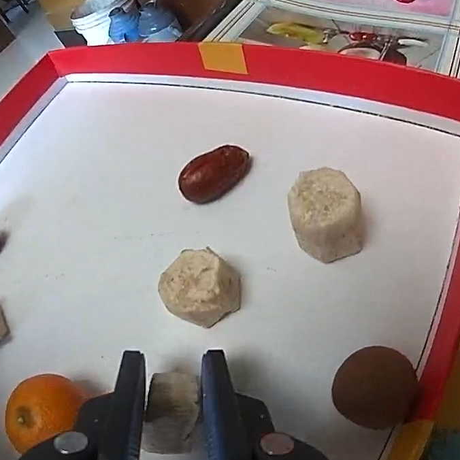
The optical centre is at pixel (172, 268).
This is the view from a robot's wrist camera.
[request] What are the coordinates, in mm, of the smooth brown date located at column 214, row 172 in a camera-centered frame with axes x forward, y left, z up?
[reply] (161, -17, 34)
